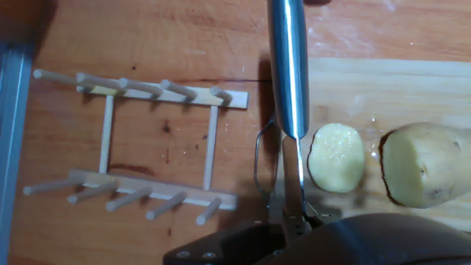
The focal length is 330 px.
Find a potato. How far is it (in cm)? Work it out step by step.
Pixel: (425, 147)
Endpoints: (426, 123), (426, 207)
Span in pixels = 207 - 123 = 84 px
Real span ≈ 8.4 cm
Depth = focal length · real span / span in pixels = 330 · 8.4 / 84 = 33.0 cm
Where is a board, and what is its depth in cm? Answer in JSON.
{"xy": [373, 95], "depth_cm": 37.2}
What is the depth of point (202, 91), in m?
0.394
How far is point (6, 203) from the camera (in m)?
0.443
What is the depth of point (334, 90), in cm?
37.7
